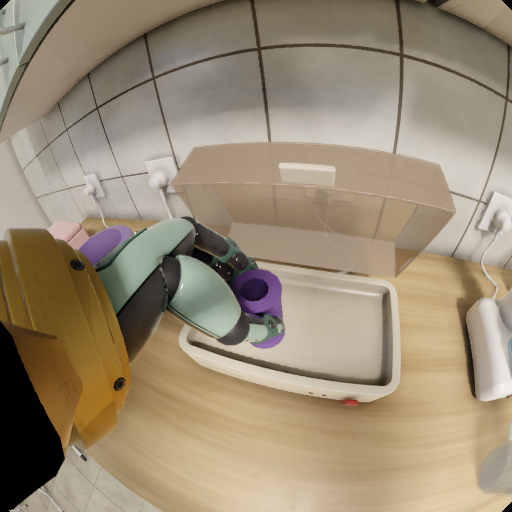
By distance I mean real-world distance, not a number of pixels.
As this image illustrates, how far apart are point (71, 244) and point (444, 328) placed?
0.801 metres

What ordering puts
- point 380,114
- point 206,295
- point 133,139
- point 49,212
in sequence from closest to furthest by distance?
point 206,295 < point 380,114 < point 133,139 < point 49,212

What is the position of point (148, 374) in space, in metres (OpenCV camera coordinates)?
(-0.154, 0.169, 0.247)

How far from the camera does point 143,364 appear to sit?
0.258 meters

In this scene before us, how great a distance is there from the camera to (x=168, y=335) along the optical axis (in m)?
0.292

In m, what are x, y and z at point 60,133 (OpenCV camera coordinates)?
(-0.617, -0.386, 0.391)

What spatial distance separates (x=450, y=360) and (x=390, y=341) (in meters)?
0.143

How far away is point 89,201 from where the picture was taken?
585 mm

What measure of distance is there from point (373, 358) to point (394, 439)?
0.384 feet

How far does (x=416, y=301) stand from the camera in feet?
0.902

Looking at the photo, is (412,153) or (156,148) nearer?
(412,153)

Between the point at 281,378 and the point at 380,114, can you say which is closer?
the point at 281,378

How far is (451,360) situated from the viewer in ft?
0.630

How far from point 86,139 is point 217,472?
29.28 inches

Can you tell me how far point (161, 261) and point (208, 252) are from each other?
64mm

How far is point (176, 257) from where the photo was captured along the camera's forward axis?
0.084m

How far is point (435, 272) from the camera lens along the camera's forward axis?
305 mm

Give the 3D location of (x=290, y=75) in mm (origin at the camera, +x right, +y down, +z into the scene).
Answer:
(49, -255, 224)

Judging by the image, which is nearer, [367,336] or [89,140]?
[367,336]

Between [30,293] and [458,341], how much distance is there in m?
0.420

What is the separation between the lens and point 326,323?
23.9cm

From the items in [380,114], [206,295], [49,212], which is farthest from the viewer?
[49,212]

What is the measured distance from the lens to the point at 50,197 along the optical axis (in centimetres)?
67.7
